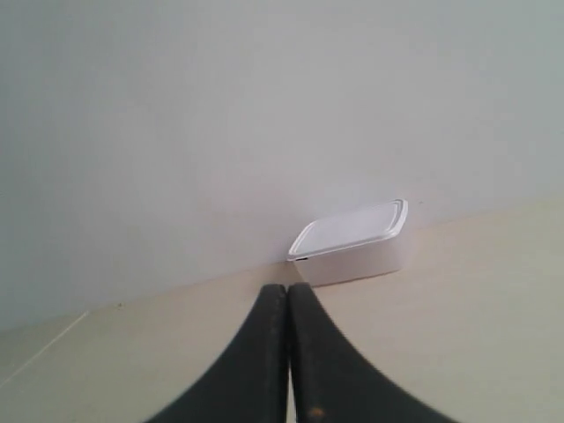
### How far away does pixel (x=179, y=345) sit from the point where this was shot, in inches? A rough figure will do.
28 in.

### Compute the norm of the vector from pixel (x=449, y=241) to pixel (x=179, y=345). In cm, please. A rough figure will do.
46 cm.

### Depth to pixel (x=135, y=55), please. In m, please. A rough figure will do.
0.75 m.

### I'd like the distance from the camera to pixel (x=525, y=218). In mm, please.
610 mm.

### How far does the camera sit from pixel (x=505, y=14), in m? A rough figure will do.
0.55 m.

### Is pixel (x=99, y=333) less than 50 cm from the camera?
No.

